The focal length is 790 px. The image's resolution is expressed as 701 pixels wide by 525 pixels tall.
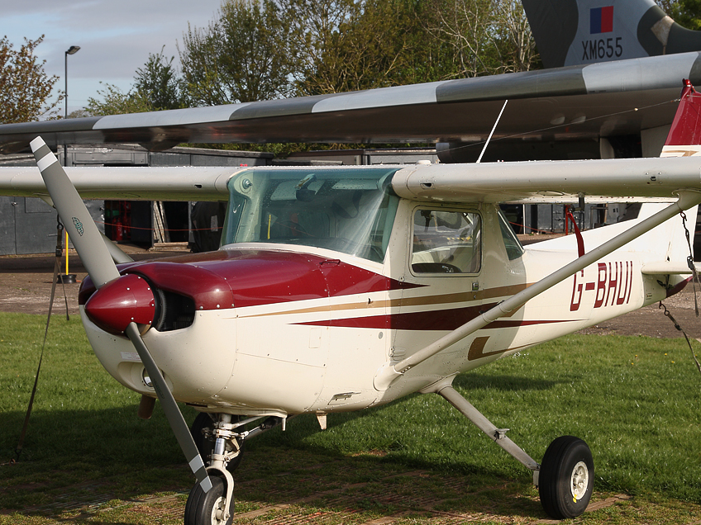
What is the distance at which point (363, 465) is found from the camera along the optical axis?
20.3 ft

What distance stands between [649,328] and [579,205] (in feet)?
26.6

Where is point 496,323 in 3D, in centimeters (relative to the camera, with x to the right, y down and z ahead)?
(108, 45, 581)

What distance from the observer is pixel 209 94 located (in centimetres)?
5150

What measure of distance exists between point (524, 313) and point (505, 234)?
645 millimetres

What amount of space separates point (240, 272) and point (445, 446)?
304 cm

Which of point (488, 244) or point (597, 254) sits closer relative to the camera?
point (597, 254)

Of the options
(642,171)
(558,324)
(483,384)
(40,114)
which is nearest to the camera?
(642,171)

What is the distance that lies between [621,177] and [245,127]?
1347cm

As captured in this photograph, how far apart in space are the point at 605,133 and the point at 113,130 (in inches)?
414

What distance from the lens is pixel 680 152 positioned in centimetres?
644

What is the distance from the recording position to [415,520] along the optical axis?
16.3 ft

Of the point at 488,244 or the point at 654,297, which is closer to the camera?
the point at 488,244

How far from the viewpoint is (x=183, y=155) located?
102 feet

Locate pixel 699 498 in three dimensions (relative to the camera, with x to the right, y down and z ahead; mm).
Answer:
(2338, 1579, 5213)

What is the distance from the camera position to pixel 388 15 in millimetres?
45375

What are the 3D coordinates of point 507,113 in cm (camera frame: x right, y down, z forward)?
(299, -285, 1485)

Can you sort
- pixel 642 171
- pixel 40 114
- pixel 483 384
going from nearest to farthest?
pixel 642 171 < pixel 483 384 < pixel 40 114

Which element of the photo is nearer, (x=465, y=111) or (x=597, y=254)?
(x=597, y=254)

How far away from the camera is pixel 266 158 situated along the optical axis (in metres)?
31.2

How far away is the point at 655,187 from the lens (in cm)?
442

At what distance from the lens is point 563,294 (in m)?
6.34

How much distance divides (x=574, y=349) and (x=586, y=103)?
16.1 feet
